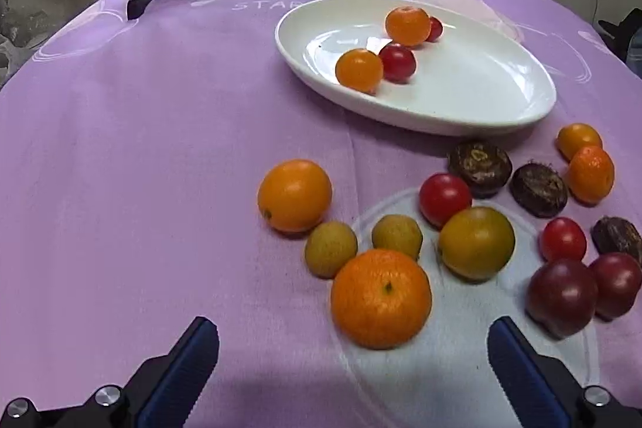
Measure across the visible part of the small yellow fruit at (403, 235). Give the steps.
True size ~ 2.6 cm
Edges: (374, 227), (422, 241)
Size in pixels = sqrt((422 - 374)**2 + (241 - 227)**2) = 50 px
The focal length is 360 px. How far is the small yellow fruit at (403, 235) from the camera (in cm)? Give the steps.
Depth = focal length * true size / size in pixels = 360 * 2.6 / 50 = 18.7 cm
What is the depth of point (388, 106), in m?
0.21
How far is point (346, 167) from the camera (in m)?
0.23
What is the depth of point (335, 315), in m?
0.15
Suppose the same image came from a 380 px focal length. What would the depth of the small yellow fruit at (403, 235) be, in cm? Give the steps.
Depth = focal length * true size / size in pixels = 380 * 2.6 / 50 = 19.8 cm
